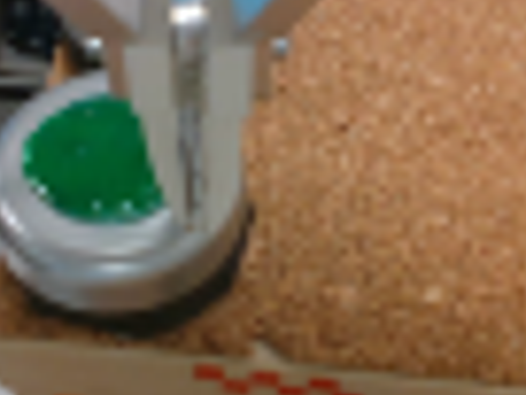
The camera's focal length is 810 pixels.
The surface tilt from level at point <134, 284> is 73 deg.
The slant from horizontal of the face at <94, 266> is 50 deg.
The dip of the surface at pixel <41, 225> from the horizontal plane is 22 deg.
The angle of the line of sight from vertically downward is 34 deg.
